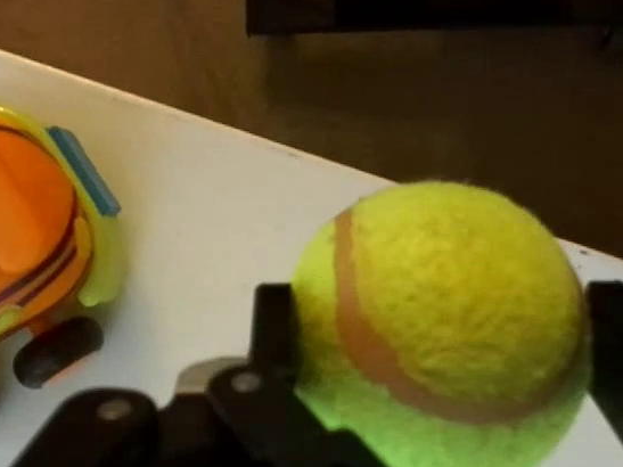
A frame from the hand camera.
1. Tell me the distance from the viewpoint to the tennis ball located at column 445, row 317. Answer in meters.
Around 0.15m.
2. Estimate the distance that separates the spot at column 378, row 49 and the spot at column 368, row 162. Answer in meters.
I get 0.19m.
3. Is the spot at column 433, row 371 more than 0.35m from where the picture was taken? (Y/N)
N
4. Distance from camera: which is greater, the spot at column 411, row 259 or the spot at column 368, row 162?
Looks like the spot at column 368, row 162.
